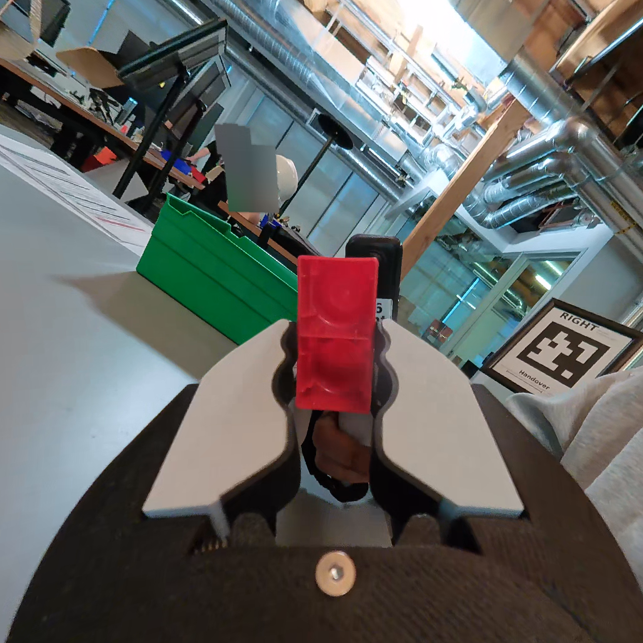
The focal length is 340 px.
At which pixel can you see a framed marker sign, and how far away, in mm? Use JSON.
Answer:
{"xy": [564, 352], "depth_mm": 838}

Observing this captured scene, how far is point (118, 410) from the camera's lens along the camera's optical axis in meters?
0.212

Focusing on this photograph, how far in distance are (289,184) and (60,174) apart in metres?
1.349

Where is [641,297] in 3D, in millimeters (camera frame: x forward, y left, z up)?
(2596, -2619, 184)

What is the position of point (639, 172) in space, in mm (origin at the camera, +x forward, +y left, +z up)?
(2337, -2269, 1047)

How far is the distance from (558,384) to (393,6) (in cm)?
456.8

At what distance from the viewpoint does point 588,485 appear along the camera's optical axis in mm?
300

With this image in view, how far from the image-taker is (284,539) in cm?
19.8

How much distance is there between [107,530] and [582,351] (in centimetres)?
104.1

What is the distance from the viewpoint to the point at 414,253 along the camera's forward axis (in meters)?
2.982

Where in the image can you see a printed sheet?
(71, 188)

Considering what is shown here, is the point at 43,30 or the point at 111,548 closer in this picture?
the point at 111,548

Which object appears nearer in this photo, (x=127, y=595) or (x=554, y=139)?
(x=127, y=595)

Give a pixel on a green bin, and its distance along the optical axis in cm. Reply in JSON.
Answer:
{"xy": [209, 274], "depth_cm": 41.9}

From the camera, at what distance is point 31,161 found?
1.832ft

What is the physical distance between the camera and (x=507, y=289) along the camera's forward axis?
3999mm

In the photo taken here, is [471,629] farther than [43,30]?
No

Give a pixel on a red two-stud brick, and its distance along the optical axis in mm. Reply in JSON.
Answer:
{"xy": [335, 335], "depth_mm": 131}

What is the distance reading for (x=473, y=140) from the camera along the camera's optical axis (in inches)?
158.05

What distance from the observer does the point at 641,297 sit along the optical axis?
2.596 meters

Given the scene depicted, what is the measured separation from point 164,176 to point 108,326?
1.339 meters
